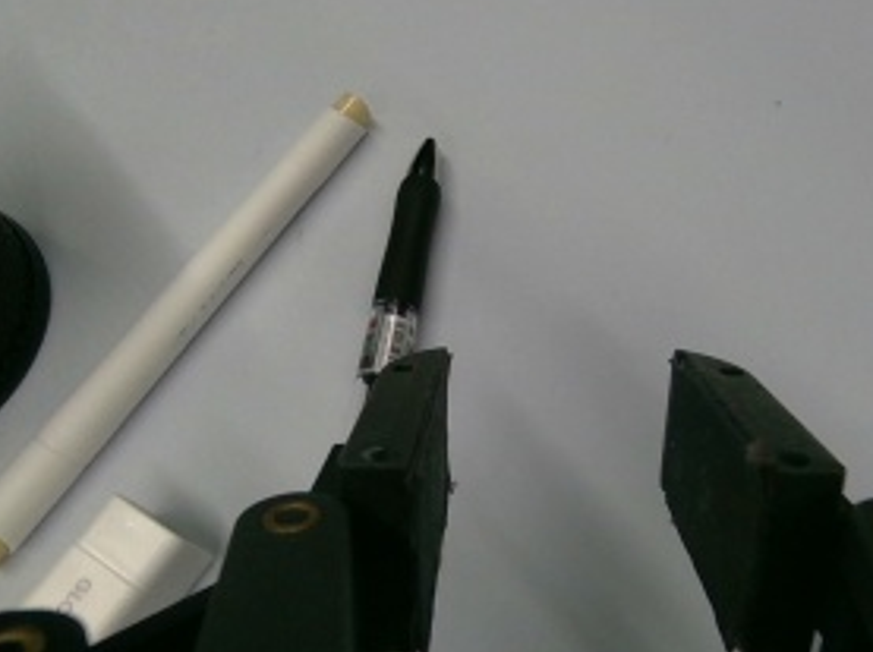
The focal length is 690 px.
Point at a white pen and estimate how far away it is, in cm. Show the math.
Pixel: (89, 417)
Opposite edges: (143, 316), (181, 349)
Apparent span = sqrt((181 - 143)^2 + (349 - 316)^2) = 50 px
Real span ≈ 1.2 cm
Depth = focal length * real span / apparent span = 690 * 1.2 / 50 = 16.6 cm
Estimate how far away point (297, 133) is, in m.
0.203
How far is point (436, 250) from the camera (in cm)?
18.4
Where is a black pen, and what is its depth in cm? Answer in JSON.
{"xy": [392, 329], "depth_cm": 16.3}
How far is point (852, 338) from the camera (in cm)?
16.9
